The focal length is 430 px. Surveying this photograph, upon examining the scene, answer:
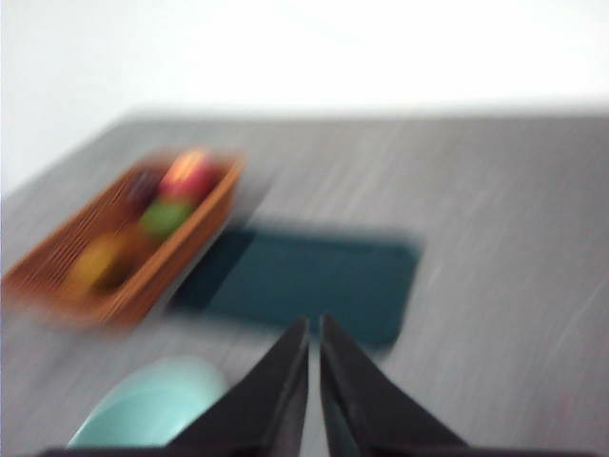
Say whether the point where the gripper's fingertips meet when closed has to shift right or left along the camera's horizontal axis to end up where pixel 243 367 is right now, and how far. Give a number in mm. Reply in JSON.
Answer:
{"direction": "left", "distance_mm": 69}

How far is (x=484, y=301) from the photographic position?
435mm

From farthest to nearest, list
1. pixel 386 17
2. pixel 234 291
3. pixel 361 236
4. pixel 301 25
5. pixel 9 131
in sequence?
pixel 9 131 > pixel 301 25 > pixel 386 17 > pixel 361 236 > pixel 234 291

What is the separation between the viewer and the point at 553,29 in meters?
0.64

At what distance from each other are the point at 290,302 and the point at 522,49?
0.54 m

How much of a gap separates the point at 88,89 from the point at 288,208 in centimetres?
71.3

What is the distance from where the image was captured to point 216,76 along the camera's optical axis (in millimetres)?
908

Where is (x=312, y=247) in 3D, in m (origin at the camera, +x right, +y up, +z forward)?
(0.001, -0.025, 0.544)

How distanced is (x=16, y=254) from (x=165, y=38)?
518mm

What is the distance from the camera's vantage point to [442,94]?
76.3cm

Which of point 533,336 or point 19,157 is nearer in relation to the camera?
point 533,336

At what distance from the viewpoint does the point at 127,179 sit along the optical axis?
2.136ft

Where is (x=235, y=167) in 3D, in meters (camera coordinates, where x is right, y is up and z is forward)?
(-0.109, 0.086, 0.612)

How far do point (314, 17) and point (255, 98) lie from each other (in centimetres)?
21.5

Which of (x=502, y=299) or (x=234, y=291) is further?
(x=234, y=291)

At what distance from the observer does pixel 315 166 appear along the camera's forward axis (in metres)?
0.71

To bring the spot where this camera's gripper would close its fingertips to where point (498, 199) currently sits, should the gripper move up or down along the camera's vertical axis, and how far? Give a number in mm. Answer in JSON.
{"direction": "up", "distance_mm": 66}

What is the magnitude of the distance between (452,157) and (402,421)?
0.64 metres

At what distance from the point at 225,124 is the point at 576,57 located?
2.091 feet

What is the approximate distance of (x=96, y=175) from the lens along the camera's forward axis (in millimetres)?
827

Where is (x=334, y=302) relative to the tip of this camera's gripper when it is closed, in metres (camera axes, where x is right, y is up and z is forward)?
(0.023, -0.051, 0.339)

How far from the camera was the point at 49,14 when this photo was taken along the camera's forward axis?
95.4 cm

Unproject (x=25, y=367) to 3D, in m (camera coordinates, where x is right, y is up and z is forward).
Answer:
(-0.313, -0.153, 0.469)

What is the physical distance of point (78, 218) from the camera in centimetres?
58.3

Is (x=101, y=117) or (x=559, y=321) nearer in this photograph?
(x=559, y=321)

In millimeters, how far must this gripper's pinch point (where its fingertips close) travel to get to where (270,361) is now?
30

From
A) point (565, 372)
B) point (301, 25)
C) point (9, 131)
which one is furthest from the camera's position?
point (9, 131)
